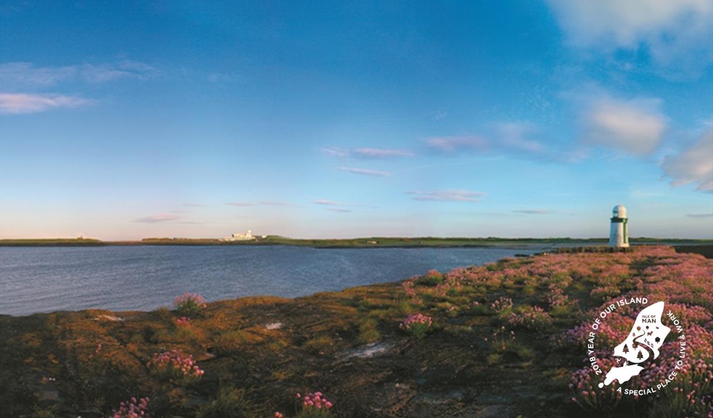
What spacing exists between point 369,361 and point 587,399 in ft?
16.4

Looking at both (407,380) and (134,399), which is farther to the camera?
(407,380)

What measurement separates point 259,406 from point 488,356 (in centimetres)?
544

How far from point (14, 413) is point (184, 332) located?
499 cm

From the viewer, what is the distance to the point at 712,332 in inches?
348

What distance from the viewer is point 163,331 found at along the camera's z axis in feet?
38.5

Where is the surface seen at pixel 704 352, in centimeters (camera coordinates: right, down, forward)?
(673, 278, 755)

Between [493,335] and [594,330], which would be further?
[493,335]

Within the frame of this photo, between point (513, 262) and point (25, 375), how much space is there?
3747 cm

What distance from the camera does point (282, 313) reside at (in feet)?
51.8

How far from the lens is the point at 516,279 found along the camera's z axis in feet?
78.5

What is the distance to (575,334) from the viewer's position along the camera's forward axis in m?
9.62

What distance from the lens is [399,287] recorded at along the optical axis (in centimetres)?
2298

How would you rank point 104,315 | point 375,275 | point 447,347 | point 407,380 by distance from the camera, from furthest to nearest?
point 375,275, point 104,315, point 447,347, point 407,380

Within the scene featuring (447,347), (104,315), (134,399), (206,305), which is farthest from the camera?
(206,305)

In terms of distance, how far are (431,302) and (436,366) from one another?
26.2ft

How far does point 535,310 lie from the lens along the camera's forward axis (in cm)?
1337

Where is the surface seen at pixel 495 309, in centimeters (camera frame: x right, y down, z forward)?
(532, 385, 1496)

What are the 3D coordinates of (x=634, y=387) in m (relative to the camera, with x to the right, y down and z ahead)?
(4.82, 3.09, 6.77)

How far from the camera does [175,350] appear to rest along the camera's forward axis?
32.2 ft

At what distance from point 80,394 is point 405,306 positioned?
35.7ft

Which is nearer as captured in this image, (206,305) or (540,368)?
(540,368)

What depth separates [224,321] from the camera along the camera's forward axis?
14.0m
